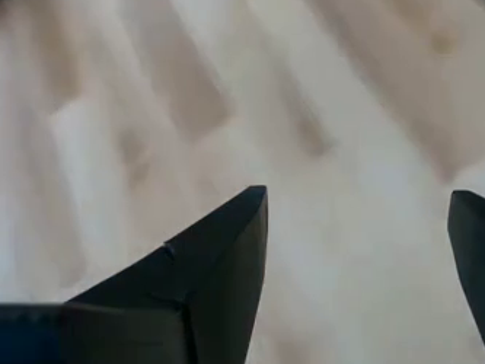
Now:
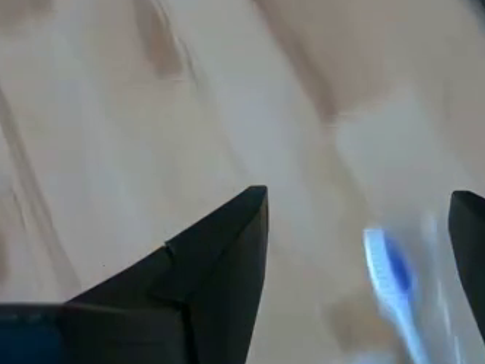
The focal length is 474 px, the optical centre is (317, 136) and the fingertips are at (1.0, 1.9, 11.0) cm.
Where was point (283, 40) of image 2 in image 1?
[402, 119]
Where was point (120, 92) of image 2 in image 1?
[284, 170]
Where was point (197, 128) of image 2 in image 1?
[344, 193]
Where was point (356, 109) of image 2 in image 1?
[470, 168]
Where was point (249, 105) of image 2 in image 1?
[382, 173]
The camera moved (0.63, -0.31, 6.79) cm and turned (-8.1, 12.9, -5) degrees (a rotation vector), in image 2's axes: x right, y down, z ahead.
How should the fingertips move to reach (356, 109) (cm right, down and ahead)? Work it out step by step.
Same point in image 1: (470, 168)
Lens distortion: small
With the camera's turn undone = (470, 168) rotated by (8.1, -12.9, 5) degrees = (358, 109)
Disparity in x = 358 - 356 = 2 px, too small to triangulate
Depth: about 22.1 cm
Right of the camera = (x - centre x) * depth / focal length = (356 - 317) * 22.1 / 474 = 1.8 cm
Down from the camera = (y - centre y) * depth / focal length = (109 - 136) * 22.1 / 474 = -1.3 cm
Offset = (right, down, depth) - fingertips = (1.8, -1.3, 22.1) - (1.0, 1.9, 11.0) = (0.8, -3.2, 11.1) cm
Between the fingers? no
